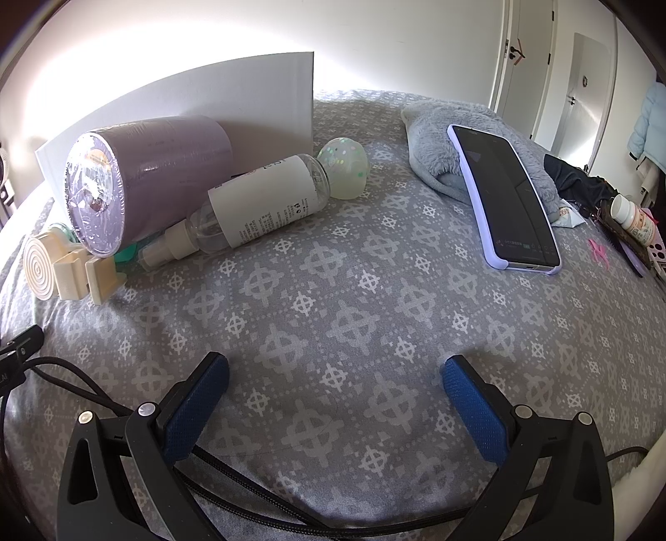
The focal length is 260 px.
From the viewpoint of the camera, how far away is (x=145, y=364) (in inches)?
4.12

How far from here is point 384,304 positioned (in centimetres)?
13.5

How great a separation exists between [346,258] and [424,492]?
0.432ft

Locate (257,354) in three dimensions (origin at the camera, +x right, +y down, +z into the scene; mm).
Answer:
(-37, 35, 116)

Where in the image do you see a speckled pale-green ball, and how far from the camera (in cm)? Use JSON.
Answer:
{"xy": [346, 167], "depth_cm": 17.3}

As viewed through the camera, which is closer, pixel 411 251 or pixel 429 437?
pixel 429 437

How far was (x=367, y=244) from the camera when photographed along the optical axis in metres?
0.16

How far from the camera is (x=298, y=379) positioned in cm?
10.9

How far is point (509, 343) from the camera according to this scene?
0.385 feet

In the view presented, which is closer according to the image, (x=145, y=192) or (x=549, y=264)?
(x=145, y=192)

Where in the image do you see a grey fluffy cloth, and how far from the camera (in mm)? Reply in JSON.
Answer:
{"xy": [437, 129], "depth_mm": 225}

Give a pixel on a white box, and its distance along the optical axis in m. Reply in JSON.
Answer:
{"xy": [208, 96], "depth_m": 0.150}

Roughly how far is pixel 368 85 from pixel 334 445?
1.45 m

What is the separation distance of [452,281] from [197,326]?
0.15 m

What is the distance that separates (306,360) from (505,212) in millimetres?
188

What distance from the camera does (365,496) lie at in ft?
0.24

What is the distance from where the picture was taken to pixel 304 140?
0.22 meters

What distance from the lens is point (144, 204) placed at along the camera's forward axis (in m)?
0.10

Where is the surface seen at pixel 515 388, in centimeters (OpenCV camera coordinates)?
(9.4, 5.5, 9.9)

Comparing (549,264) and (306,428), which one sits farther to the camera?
(549,264)

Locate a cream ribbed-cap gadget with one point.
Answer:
(63, 262)

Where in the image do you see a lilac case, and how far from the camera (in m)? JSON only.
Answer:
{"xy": [506, 192], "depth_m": 0.178}

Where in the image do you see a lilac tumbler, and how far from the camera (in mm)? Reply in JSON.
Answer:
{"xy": [137, 179], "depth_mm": 92}
